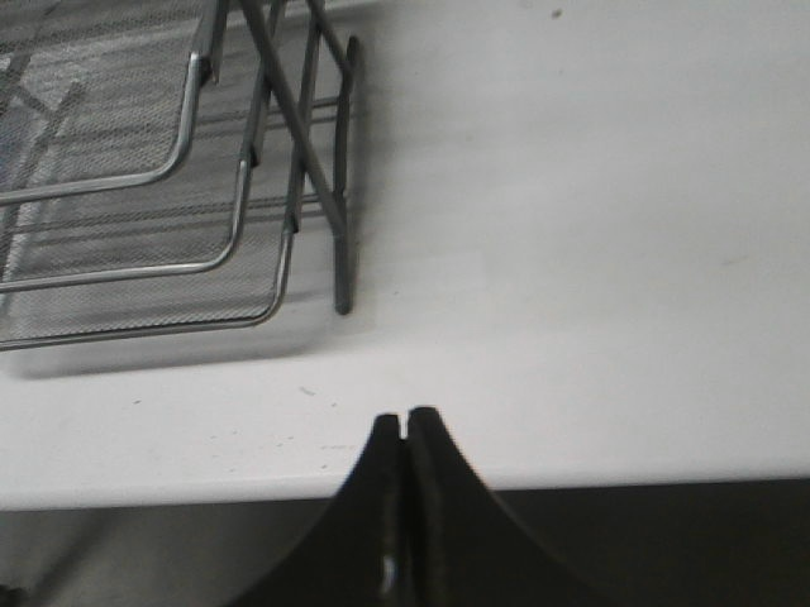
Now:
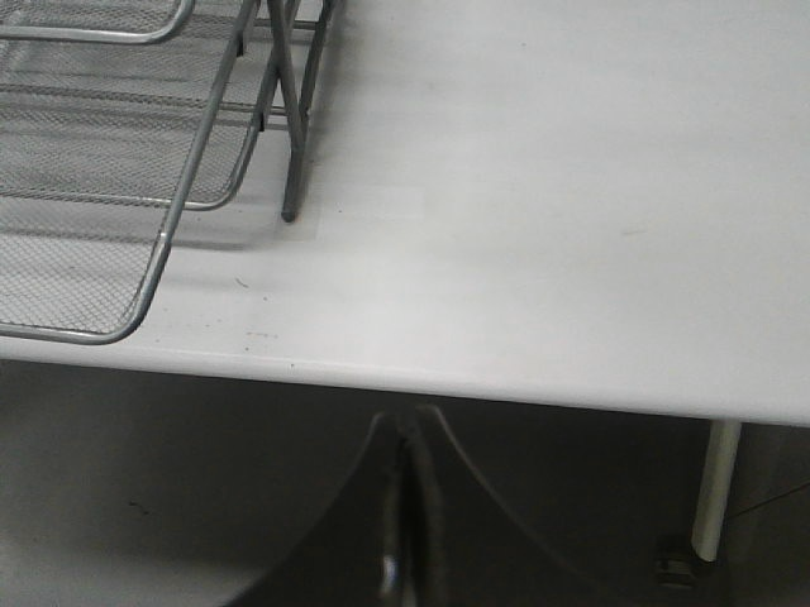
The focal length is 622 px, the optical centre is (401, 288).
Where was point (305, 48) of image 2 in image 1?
[331, 125]
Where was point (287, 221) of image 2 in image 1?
[343, 314]
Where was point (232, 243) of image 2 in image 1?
[290, 348]
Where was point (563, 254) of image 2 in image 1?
[653, 299]
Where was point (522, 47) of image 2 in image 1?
[559, 74]
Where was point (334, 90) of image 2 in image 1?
[369, 162]
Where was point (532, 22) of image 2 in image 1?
[565, 44]
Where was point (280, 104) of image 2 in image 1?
[311, 192]
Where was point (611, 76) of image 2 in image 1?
[666, 84]
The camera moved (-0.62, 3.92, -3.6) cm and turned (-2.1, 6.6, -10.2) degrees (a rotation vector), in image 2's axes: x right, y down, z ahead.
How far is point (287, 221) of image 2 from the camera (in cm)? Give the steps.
Same point in image 1: (343, 314)
Lens distortion: small
With the camera's turn undone = (343, 314) rotated by (2.1, -6.6, 10.2) degrees = (268, 274)
Disparity in y = 274 - 221 = 53 px
Pixels from centre = 274 - 288 = -14 px
Depth = (focal length × move down - pixels from centre × move ahead) / disparity = (622 × 3.92 - (-14) × (-3.6)) / 53 = (2438.24 - 50.4) / 53 = 2387.84 / 53 = 45.1 cm
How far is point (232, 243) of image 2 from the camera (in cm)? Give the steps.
Same point in image 1: (290, 348)
Lens distortion: small
With the camera's turn undone = (290, 348) rotated by (2.1, -6.6, 10.2) degrees = (208, 299)
Disparity in y = 299 - 243 = 56 px
Pixels from centre = 299 - 288 = 11 px
Depth = (focal length × move down - pixels from centre × move ahead) / disparity = (622 × 3.92 - 11 × (-3.6)) / 56 = (2438.24 - (-39.6)) / 56 = 2477.84 / 56 = 44.2 cm
